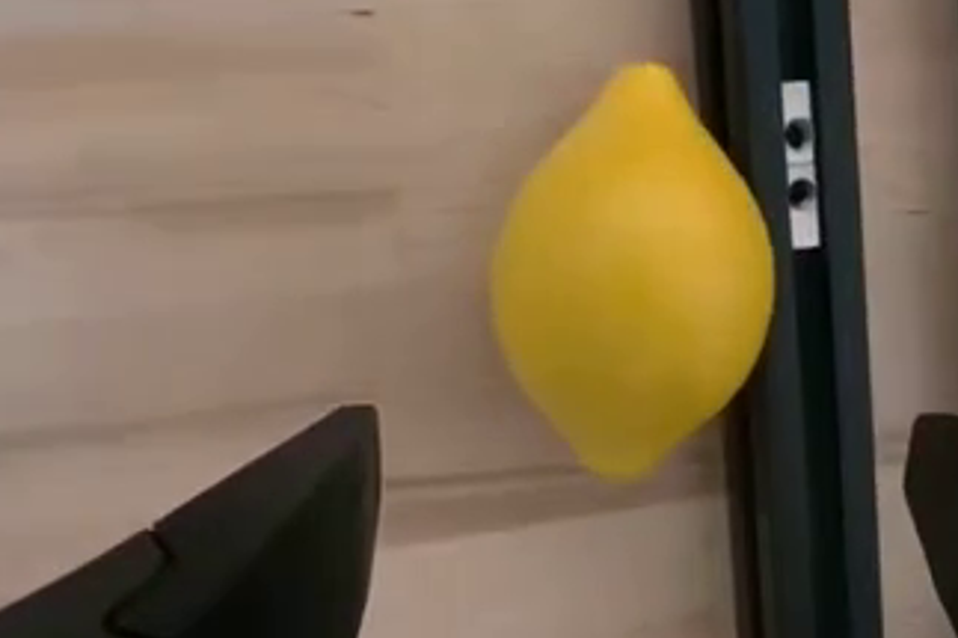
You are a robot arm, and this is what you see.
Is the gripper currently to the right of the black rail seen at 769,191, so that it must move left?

Nope.

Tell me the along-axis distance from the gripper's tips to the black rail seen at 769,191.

~61 millimetres.

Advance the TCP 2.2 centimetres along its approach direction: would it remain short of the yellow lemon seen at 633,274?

Yep.

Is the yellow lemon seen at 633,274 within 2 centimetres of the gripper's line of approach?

Yep.

